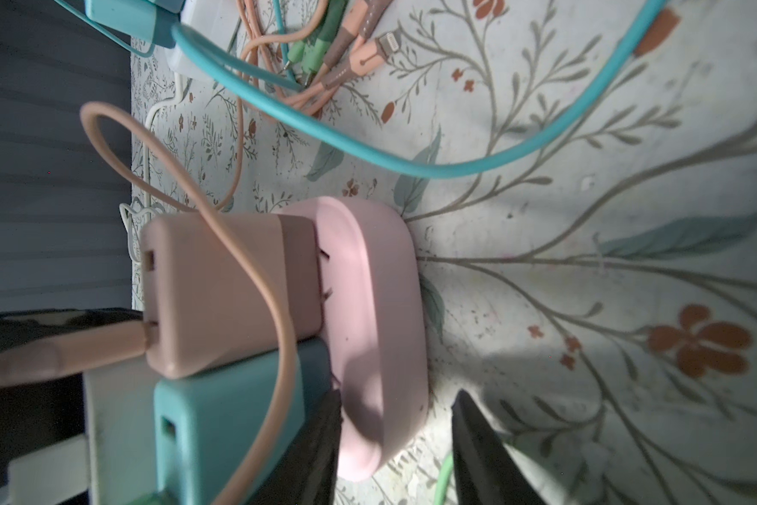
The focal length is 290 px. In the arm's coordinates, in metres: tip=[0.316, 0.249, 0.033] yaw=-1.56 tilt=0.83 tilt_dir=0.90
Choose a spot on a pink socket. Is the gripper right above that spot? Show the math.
Pink socket: pixel (378, 302)
Going straight down, the gripper lands at: (392, 405)
Gap right in the image ≈ -0.002 m
Gap up in the image ≈ 0.032 m
Image right, in the arm's axes = (cos(yaw), sin(yaw)) = (cos(-1.56), sin(-1.56)) = (0.011, -1.000)
Image up, in the arm's axes = (-sin(yaw), cos(yaw)) = (1.000, 0.011)
Move = gap right × image right + gap up × image up = -0.002 × (0.011, -1.000) + 0.032 × (1.000, 0.011) = (0.032, 0.002) m
Goal = tip + move = (0.316, 0.249) + (0.032, 0.002) = (0.348, 0.251) m
Distance to move = √(0.032² + 0.002²) = 0.032 m
Lined up (within 0.02 m)? 0.032 ≥ 0.02, so no
